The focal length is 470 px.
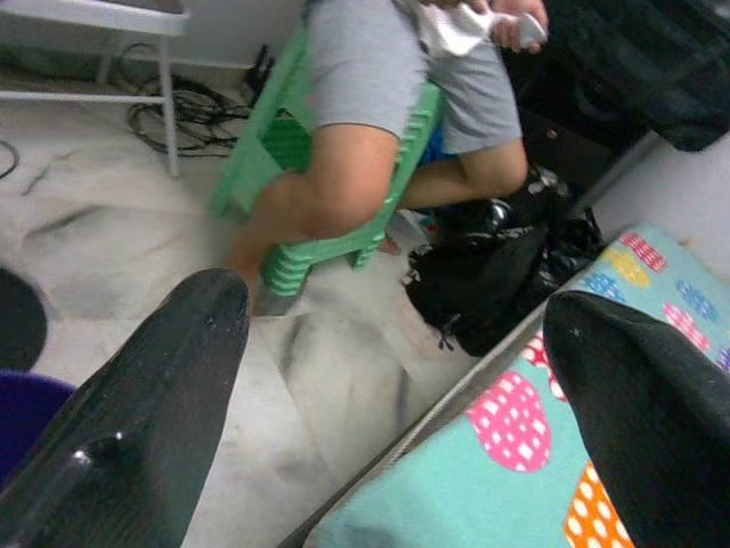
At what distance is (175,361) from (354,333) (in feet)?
3.406

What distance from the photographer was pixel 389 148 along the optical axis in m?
0.707

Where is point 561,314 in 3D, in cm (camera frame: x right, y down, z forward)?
(4.0, 0.8, 9.7)

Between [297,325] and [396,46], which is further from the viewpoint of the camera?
[297,325]

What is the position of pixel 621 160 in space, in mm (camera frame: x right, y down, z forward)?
(571, -262, 1058)

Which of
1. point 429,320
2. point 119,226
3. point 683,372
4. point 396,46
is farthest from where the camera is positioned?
point 429,320

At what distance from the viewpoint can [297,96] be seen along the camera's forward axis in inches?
36.81

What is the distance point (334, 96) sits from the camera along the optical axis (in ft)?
2.256

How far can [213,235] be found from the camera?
3.537 feet

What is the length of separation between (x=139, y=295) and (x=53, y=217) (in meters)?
0.233

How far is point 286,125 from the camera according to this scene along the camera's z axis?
101.7 cm

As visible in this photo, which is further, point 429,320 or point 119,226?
point 429,320

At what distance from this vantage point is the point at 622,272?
34.73 inches

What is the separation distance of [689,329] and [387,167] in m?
0.651

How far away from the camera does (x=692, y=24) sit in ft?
3.000

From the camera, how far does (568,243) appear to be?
1.084m

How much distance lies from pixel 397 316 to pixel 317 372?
30.7 centimetres

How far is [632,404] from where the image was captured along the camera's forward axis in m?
0.073

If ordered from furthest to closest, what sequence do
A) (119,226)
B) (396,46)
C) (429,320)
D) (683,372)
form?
(429,320)
(119,226)
(396,46)
(683,372)

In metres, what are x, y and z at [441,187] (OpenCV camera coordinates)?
(0.169, -0.206, 1.100)

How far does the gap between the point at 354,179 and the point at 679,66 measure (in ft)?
2.490

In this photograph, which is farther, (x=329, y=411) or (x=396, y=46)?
(x=329, y=411)

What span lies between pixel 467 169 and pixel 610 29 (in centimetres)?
42.1
